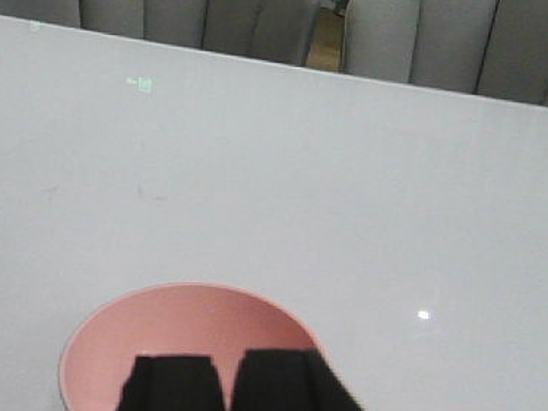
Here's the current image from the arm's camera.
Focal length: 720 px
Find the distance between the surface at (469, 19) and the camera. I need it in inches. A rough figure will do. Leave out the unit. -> 50
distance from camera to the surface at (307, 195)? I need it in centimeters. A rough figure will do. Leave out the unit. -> 65
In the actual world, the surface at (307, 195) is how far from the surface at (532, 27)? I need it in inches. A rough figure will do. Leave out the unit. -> 30
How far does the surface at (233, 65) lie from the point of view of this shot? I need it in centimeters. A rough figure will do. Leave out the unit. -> 93
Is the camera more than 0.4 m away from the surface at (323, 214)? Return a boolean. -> True
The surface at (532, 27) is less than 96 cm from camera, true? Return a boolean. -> False
